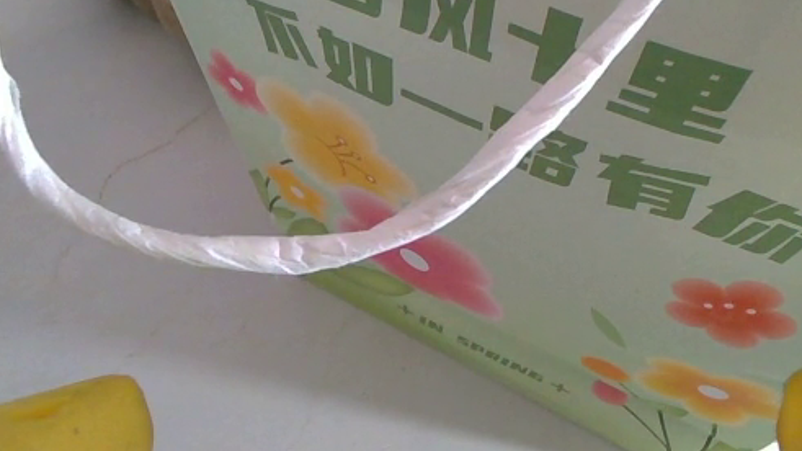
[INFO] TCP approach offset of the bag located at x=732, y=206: 40 millimeters
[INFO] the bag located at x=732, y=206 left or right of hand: Right
